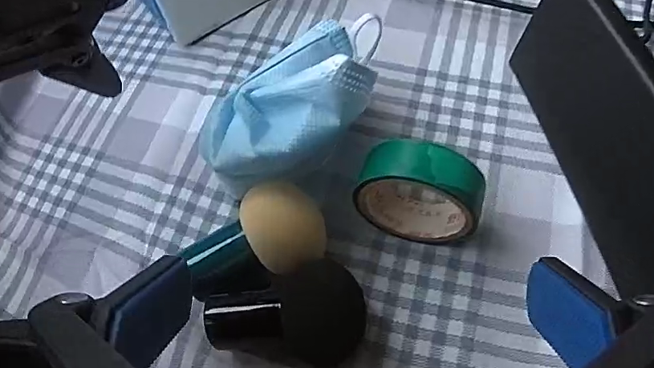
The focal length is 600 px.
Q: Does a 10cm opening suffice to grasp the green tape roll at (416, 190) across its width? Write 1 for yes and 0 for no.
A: 1
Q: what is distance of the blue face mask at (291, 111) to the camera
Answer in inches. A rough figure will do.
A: The blue face mask at (291, 111) sits about 8in away.
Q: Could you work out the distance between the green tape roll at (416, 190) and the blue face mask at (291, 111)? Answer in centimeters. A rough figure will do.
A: 6cm
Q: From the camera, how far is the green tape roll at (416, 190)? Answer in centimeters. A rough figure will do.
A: Approximately 22cm.
